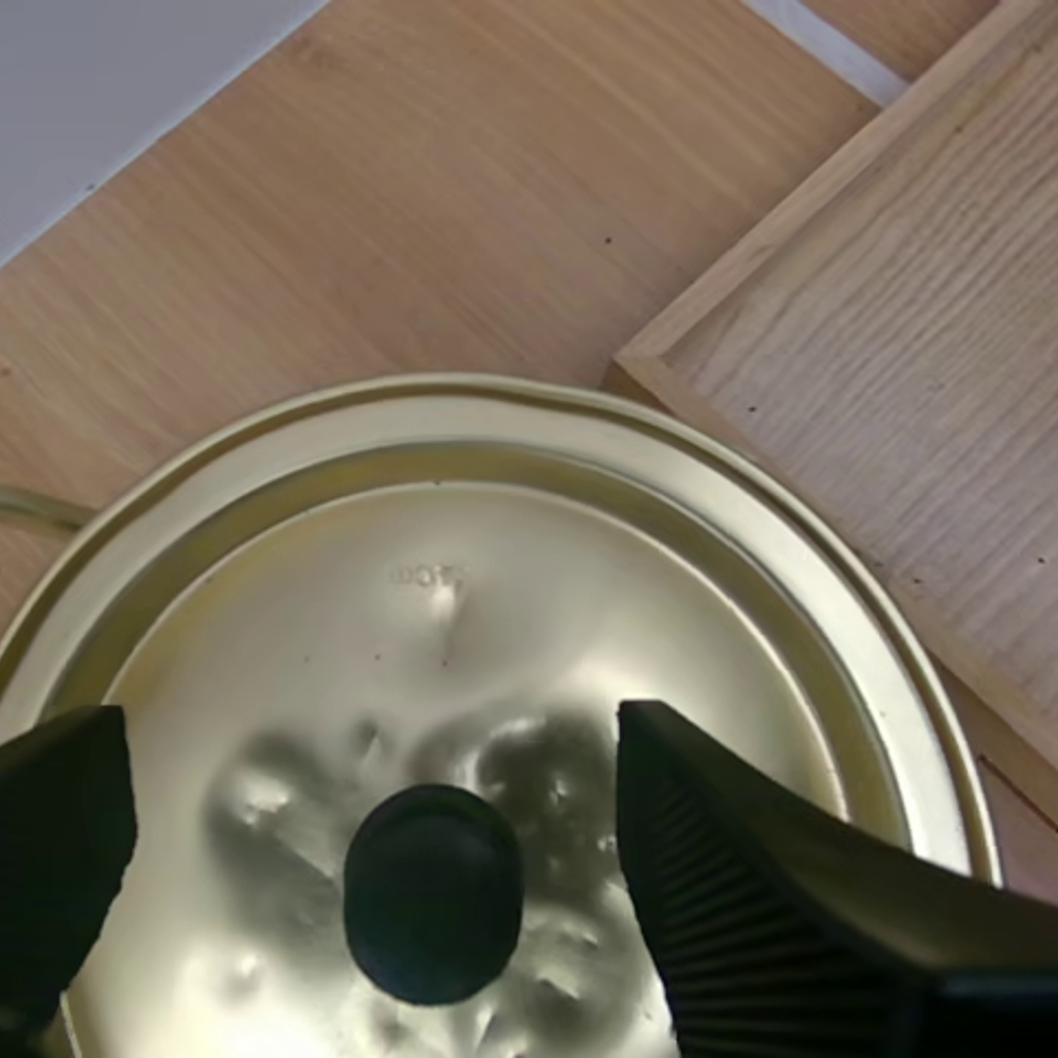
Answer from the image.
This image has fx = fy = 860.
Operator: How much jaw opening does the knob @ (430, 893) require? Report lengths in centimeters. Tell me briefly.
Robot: The true width of the knob @ (430, 893) is 2.3 cm.
